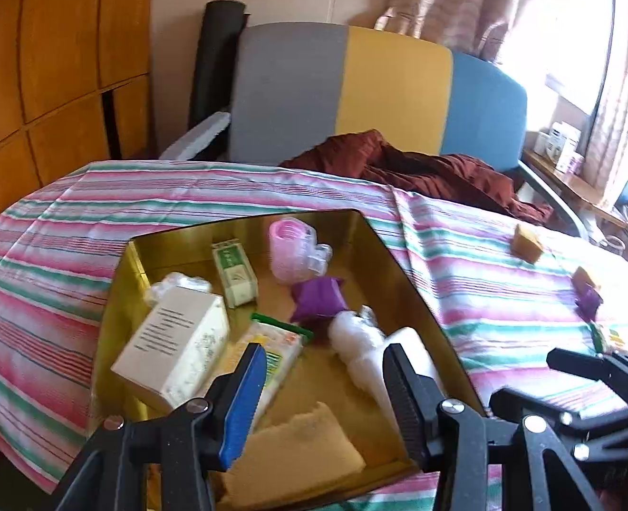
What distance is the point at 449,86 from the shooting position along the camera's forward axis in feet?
2.758

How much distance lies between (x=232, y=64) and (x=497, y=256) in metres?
1.074

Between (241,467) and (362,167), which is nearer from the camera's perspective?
(241,467)

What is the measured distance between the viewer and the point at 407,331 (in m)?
0.213

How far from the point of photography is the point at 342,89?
0.881 metres

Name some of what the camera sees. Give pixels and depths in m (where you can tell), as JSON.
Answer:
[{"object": "gold tray", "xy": [427, 318], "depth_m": 0.237}, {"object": "cracker packet", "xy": [273, 358]}, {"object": "white sponge block", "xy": [418, 349], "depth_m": 0.206}, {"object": "white box", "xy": [173, 348], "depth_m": 0.185}]

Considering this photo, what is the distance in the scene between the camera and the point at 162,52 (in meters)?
0.982

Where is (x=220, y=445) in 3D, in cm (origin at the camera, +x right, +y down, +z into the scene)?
(-2.5, 4.9, 6.2)

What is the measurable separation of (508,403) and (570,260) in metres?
0.558

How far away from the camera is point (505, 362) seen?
0.253m

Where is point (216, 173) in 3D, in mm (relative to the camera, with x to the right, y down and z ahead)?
(-183, -154, 514)

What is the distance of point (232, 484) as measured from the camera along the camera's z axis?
116 mm

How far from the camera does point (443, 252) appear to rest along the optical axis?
0.391 metres

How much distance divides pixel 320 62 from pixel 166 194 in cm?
73.0

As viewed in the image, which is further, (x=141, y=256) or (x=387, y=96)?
(x=387, y=96)

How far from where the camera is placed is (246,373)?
3.63 inches

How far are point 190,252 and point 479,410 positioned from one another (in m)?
0.329
